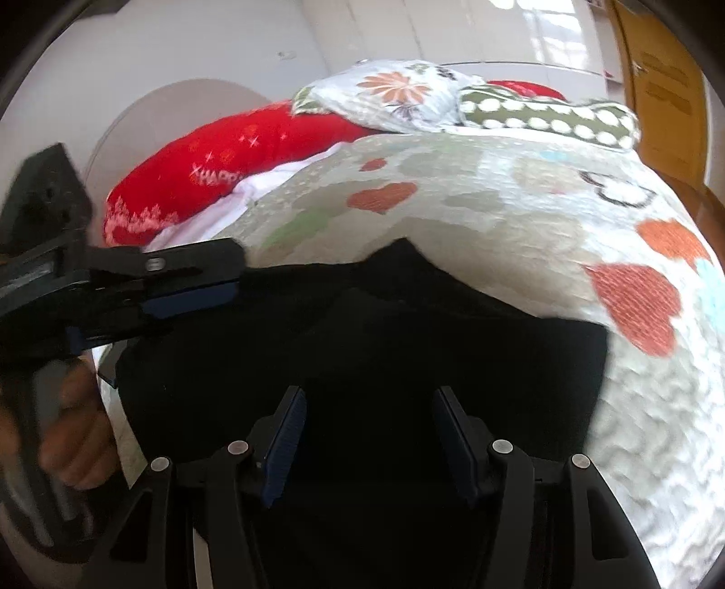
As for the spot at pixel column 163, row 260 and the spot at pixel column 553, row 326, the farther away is the spot at pixel column 553, row 326.
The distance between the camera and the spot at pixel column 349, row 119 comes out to 57.5cm.
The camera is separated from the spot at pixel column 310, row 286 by 19.8cm.
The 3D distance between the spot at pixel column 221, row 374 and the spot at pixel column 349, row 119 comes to 68.0cm.
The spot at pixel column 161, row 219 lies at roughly 64.4cm from the camera.
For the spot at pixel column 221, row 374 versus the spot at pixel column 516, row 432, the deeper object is the spot at pixel column 221, row 374.
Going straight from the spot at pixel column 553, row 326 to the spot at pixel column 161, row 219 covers 93.8cm.
